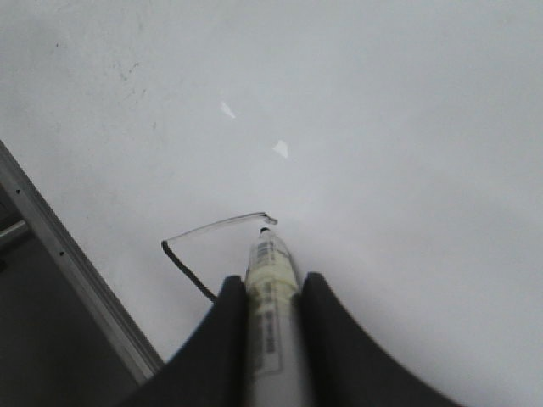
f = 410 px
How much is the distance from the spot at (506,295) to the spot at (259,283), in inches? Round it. 4 inches
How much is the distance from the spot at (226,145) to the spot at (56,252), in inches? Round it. 5 inches
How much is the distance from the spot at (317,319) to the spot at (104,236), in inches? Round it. 8 inches
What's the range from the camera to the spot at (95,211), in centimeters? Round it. 25 centimeters
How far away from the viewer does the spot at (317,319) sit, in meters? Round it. 0.09 meters
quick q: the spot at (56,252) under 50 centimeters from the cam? yep
